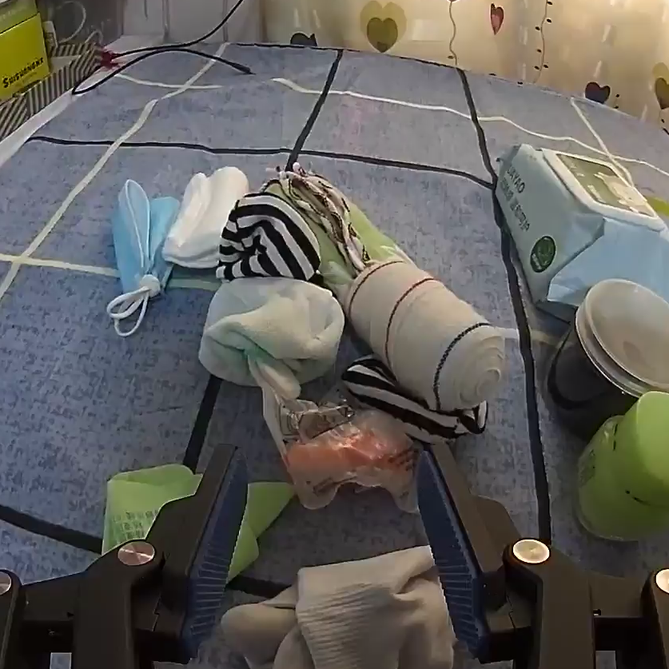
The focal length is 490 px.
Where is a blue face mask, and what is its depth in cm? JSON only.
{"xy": [140, 232], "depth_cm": 26.6}
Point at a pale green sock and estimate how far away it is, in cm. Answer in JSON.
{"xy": [272, 328], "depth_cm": 20.5}
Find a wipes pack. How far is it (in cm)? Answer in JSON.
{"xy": [579, 221], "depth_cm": 25.5}
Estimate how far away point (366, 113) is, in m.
0.452
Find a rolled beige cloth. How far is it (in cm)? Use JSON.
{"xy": [424, 328], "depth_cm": 20.1}
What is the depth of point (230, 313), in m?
0.223
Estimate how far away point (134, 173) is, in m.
0.353
